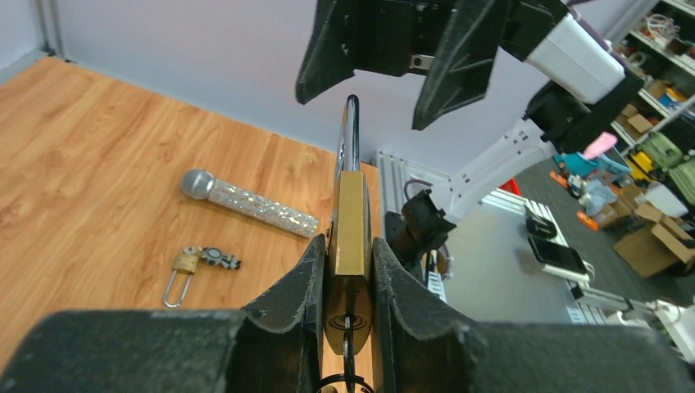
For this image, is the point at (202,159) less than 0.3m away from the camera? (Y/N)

N

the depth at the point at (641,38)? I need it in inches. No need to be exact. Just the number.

156

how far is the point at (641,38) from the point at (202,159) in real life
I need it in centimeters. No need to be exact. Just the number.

515

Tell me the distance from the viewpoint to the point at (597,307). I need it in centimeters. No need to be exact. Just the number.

84

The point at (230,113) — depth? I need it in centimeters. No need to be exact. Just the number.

84

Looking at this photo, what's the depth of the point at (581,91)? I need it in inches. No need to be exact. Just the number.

17

